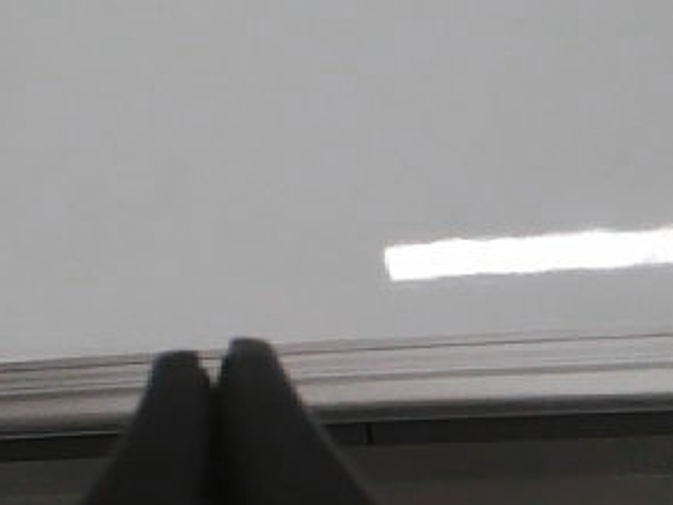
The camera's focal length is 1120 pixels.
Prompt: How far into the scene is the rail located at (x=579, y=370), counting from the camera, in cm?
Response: 30.9

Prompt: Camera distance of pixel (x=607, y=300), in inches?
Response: 12.2

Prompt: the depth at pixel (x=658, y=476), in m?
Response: 0.349

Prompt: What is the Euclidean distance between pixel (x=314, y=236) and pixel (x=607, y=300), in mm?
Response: 79

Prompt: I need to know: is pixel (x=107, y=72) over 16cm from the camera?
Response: yes

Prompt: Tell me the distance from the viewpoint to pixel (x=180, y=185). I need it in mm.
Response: 328

